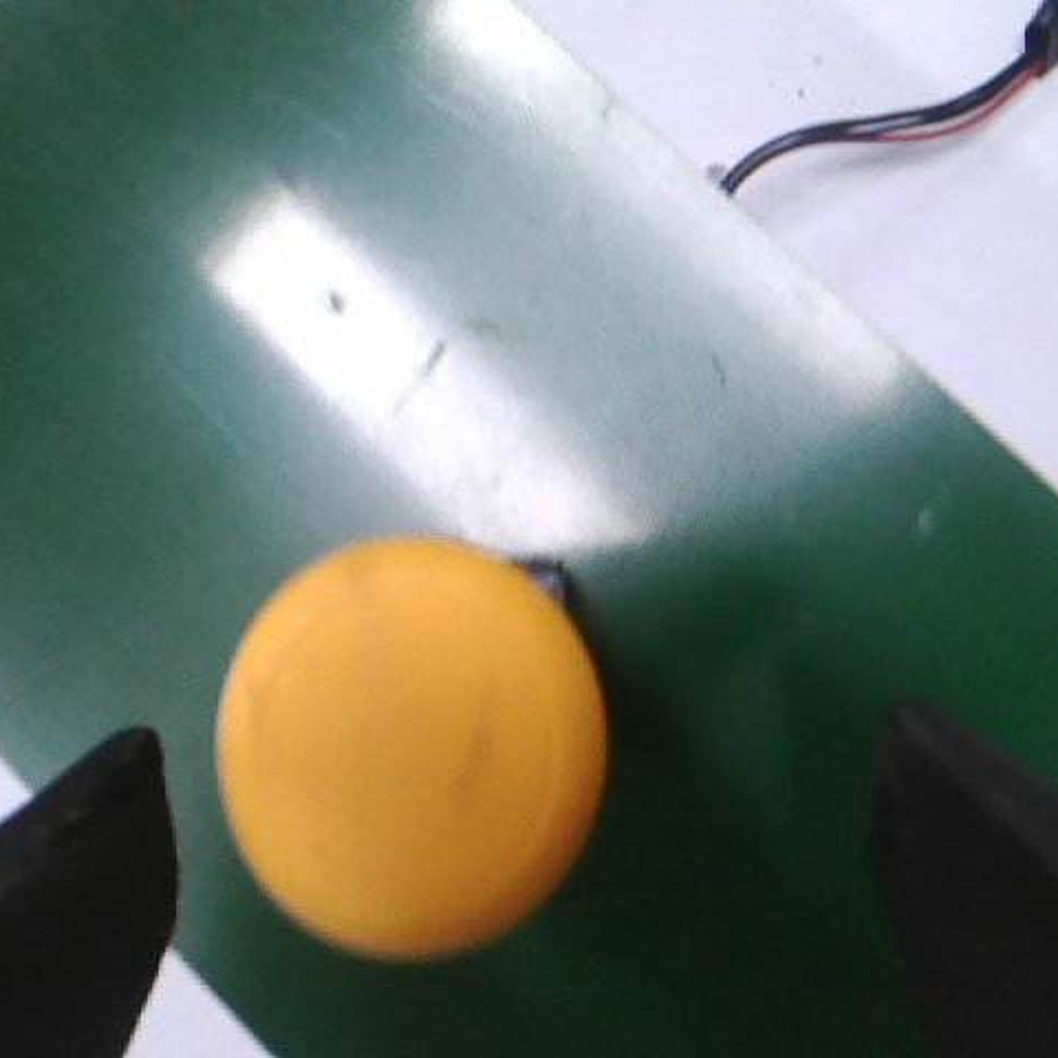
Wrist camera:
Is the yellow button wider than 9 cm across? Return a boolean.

false

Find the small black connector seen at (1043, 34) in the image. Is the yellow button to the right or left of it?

left

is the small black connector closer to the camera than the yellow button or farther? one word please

farther

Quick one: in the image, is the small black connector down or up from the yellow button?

up

